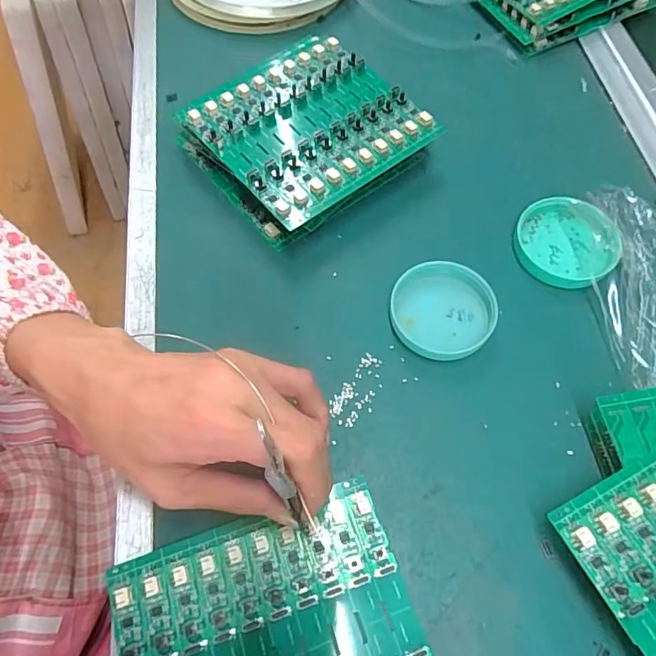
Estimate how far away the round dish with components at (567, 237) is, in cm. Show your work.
Edges: (513, 243), (622, 243)
Actual size ≈ 7.3 cm
Size in pixels = 622 - 513 = 109 px
Focal length ≈ 510 px
Depth = focal length · actual size / size in pixels = 510 · 7.3 / 109 = 34.2 cm
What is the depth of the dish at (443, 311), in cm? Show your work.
Edges: (389, 311), (499, 311)
Actual size ≈ 6.9 cm
Size in pixels = 499 - 389 = 110 px
Depth = focal length · actual size / size in pixels = 510 · 6.9 / 110 = 32.0 cm
